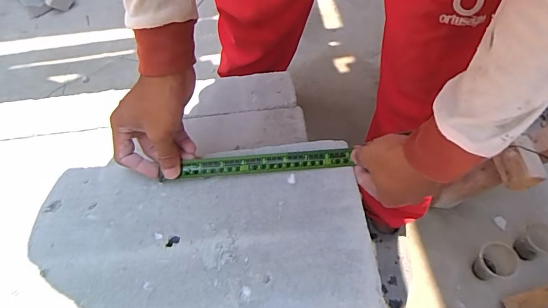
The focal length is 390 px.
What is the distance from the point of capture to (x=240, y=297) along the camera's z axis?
39.8 centimetres

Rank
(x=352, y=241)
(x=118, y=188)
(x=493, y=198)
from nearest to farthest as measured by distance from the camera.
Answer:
(x=352, y=241) → (x=118, y=188) → (x=493, y=198)

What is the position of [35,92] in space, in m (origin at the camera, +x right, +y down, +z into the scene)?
(-0.713, -0.184, 1.148)

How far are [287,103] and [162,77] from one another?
9.95 inches

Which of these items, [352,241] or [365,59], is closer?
[352,241]

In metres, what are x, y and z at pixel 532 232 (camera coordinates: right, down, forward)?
(0.525, 0.158, 0.817)

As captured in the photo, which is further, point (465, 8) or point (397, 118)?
point (397, 118)

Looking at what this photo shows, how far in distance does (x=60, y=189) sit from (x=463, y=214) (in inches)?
32.49

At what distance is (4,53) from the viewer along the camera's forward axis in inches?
48.96

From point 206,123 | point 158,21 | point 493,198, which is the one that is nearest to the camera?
point 158,21

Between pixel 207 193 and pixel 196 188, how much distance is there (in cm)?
1.5

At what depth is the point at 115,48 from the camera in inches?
47.27

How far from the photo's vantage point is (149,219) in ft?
1.457

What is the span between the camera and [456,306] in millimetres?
822

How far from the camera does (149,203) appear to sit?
17.83 inches

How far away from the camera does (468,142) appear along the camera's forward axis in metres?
0.307

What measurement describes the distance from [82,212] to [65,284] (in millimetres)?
79

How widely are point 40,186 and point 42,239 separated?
0.307 meters

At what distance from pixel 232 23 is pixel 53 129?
344mm

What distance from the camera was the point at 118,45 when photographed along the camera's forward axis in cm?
120.5

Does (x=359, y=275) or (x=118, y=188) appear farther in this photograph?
(x=118, y=188)

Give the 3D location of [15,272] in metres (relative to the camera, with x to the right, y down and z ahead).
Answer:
(-0.422, 0.192, 0.645)

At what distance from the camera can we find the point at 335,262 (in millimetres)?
413
